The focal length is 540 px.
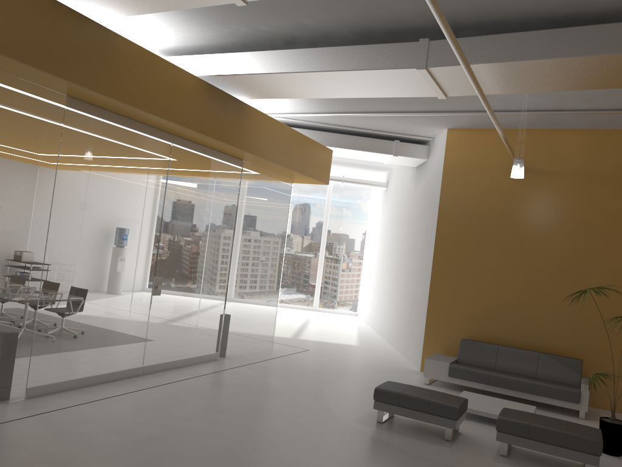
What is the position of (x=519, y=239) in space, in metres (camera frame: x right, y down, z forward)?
(3.59, 0.11, 9.29)

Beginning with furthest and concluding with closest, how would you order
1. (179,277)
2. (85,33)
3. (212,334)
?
(212,334) > (179,277) > (85,33)

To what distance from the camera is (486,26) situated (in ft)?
18.7

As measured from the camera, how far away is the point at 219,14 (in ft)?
20.3

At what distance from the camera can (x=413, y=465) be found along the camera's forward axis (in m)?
5.18

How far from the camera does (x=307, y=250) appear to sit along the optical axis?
17.9 m

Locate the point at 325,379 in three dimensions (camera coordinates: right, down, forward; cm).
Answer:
(22, 225, 832)

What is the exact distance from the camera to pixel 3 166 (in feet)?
17.4

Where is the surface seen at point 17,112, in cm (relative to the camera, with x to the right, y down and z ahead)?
(-292, -121, 536)

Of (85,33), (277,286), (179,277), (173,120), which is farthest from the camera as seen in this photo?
(277,286)

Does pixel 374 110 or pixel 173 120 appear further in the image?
pixel 374 110

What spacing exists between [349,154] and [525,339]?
5.13m

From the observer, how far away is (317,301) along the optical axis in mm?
17825

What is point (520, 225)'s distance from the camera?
9.31 m

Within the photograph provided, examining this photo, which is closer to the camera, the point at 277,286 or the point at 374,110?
the point at 374,110

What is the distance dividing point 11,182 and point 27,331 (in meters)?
1.57

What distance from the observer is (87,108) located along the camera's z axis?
610 centimetres

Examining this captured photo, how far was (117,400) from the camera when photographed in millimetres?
6060

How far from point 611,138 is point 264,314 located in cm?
662

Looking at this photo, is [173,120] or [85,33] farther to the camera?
[173,120]

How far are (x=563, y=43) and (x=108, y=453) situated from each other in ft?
18.3

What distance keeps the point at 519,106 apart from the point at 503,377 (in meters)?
4.14

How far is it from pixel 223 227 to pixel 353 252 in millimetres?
9834
